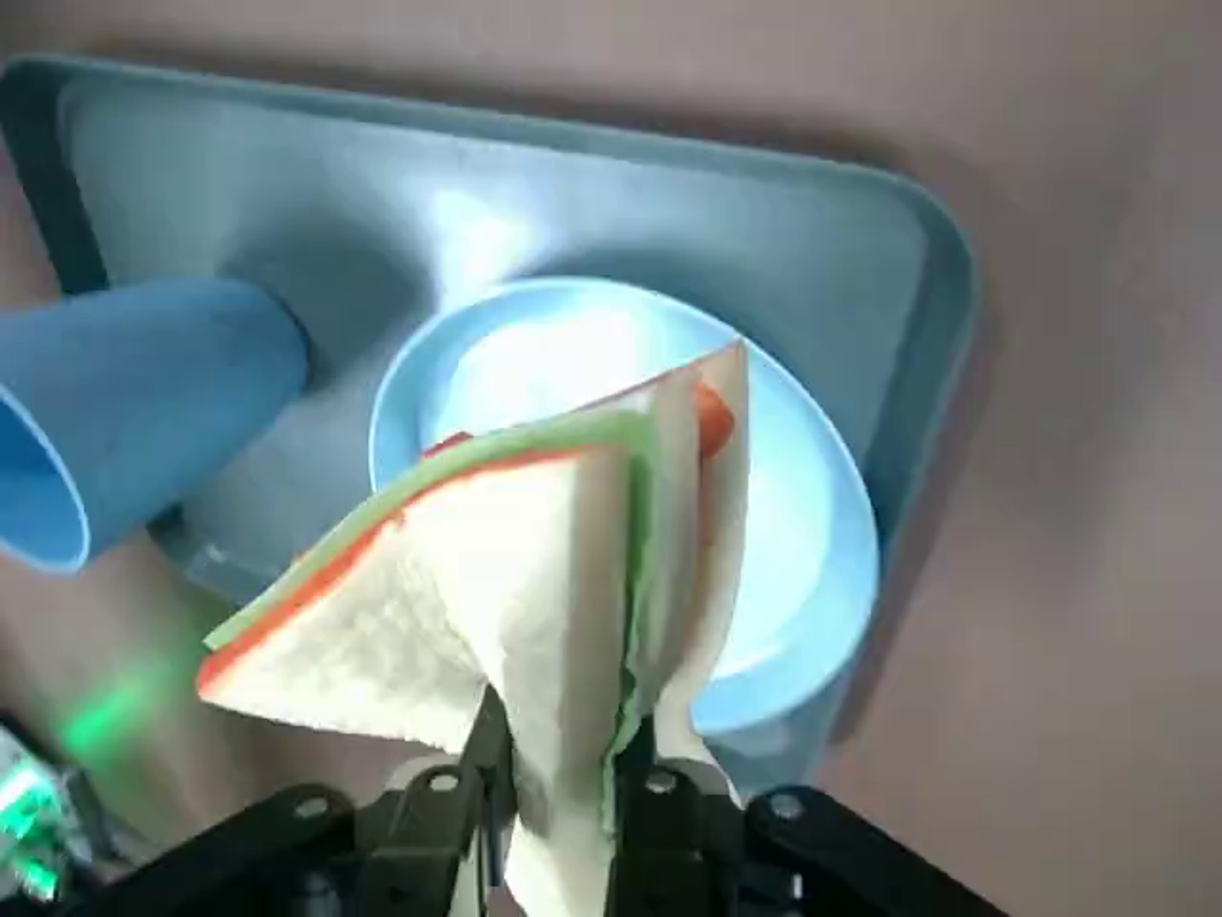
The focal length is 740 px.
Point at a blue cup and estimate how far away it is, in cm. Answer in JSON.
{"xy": [115, 411], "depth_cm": 21.0}
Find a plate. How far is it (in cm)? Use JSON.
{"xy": [802, 518], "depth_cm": 23.8}
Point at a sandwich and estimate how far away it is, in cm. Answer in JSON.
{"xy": [518, 595], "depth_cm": 12.2}
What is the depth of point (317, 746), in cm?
46.4
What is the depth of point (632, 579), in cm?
12.5
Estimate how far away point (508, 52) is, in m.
0.21
